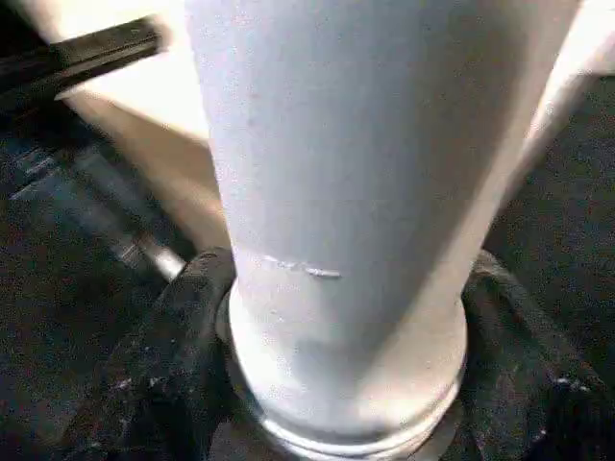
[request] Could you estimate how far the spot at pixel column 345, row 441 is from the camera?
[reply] It's roughly 7.6 cm from the lens.
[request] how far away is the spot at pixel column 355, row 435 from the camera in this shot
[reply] Somewhere near 7.6 cm.
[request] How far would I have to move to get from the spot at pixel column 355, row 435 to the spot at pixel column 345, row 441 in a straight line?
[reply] The distance is about 0.2 cm.
